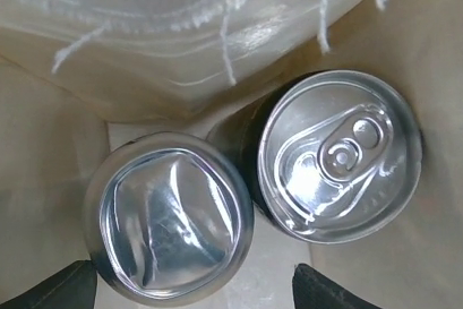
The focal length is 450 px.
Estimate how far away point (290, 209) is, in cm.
14.0
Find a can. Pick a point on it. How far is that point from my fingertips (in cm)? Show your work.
Where the fingertips would meet: at (190, 270), depth ≈ 14.9 cm
Can: at (325, 151), depth ≈ 13.7 cm
Ahead = object depth − fingertip depth = 13.7 − 14.9 = -1.2 cm
Right of the fingertips ≈ 4.2 cm
Down from the fingertips ≈ -3.8 cm
Distance = √(ahead² + right² + down²) = √((-1.2)² + 4.2² + (-3.8)²) = 5.8 cm
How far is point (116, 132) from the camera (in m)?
0.255
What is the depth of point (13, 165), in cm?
13.5
